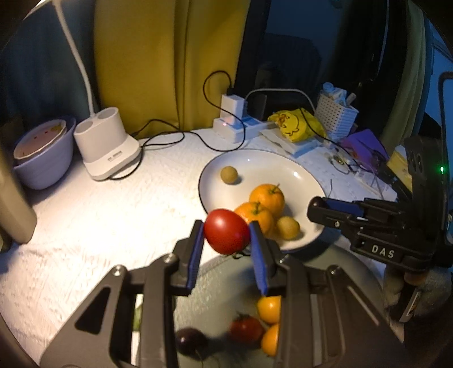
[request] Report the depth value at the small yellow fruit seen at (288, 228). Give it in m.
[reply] Roughly 0.177 metres.
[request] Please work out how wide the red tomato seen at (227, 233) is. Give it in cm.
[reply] Close to 2.8 centimetres.
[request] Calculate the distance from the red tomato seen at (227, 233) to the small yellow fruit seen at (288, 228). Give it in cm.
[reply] Approximately 10.1 centimetres.
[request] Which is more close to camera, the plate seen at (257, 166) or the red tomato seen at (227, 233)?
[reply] It's the red tomato.
